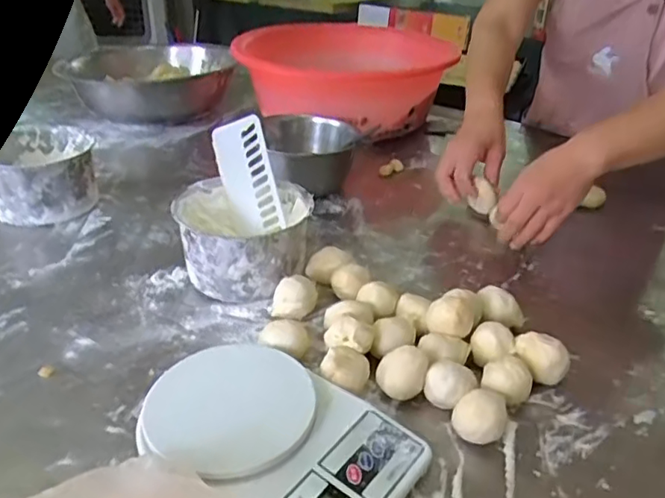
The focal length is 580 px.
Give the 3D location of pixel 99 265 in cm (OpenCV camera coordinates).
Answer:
(-28.2, 1.9, 70.2)

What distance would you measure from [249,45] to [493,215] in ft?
2.276

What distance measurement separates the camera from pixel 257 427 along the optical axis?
442 mm

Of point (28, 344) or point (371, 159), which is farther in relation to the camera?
point (371, 159)

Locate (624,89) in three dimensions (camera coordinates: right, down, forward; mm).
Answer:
(502, -275, 995)

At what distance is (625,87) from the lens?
0.991m

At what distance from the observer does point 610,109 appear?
107.0 centimetres

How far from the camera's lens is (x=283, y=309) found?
600 mm

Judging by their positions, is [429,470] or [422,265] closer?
[429,470]

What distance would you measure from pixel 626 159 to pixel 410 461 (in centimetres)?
45.8

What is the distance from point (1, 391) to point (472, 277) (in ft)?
1.649

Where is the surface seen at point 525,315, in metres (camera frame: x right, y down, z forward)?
(0.204, 0.071, 0.612)

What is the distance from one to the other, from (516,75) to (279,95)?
620 mm

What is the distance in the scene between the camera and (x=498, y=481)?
0.452m

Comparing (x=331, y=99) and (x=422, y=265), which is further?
(x=331, y=99)

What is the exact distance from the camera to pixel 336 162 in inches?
33.48

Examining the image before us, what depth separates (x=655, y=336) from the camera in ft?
1.980

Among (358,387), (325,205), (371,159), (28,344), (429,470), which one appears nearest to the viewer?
(429,470)

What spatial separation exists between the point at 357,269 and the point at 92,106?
760mm

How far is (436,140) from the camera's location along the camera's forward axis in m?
1.122

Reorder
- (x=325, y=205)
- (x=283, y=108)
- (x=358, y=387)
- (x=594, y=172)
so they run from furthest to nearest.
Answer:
1. (x=283, y=108)
2. (x=325, y=205)
3. (x=594, y=172)
4. (x=358, y=387)

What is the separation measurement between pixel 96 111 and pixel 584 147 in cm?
89.2

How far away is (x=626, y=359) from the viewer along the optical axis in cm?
56.7
